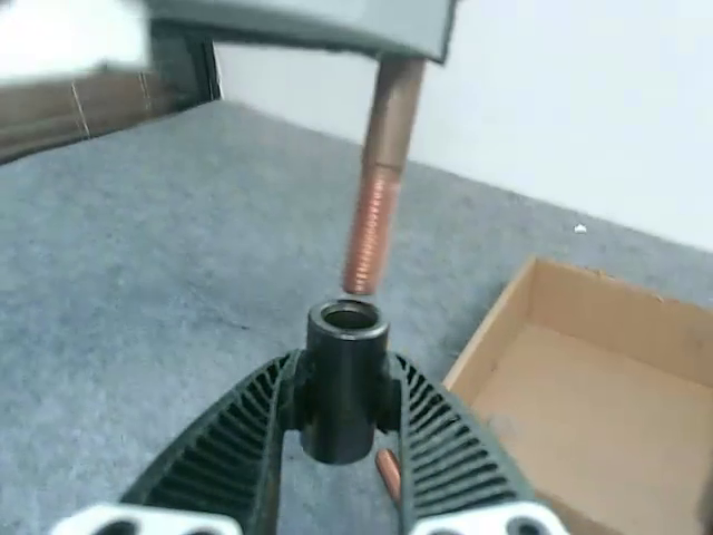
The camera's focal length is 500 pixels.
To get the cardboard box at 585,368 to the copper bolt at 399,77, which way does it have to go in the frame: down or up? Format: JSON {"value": "up"}
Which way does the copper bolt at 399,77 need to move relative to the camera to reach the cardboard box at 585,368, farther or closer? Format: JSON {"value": "farther"}
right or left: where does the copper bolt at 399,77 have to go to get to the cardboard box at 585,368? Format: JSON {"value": "right"}
